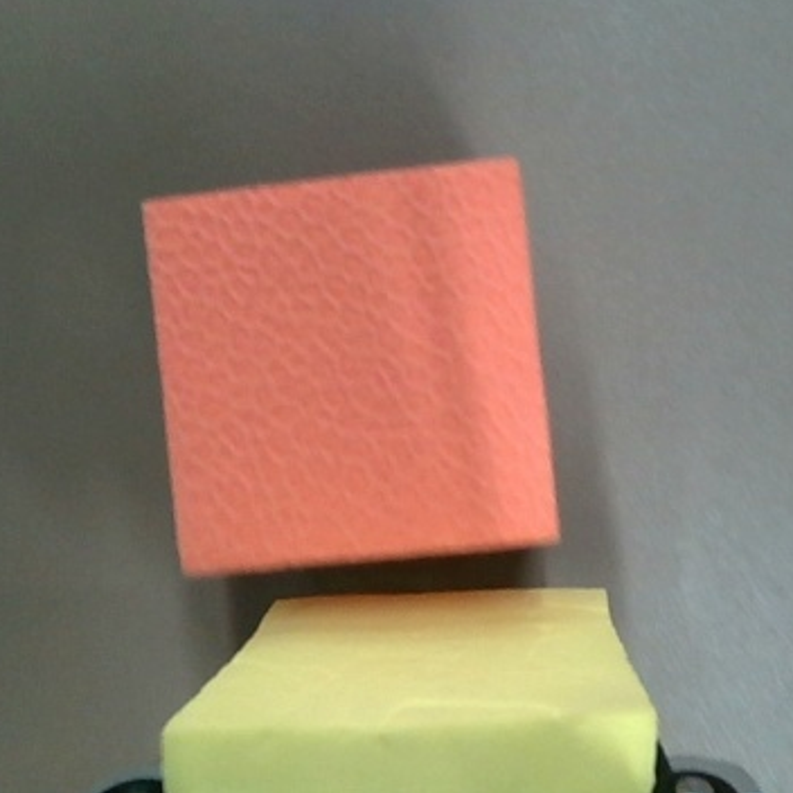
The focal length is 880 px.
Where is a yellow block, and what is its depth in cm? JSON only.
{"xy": [422, 755], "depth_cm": 10.9}
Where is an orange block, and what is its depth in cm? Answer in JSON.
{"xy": [350, 372], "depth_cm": 13.3}
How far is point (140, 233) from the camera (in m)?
0.195
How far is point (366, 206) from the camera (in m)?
0.133
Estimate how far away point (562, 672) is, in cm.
12.7
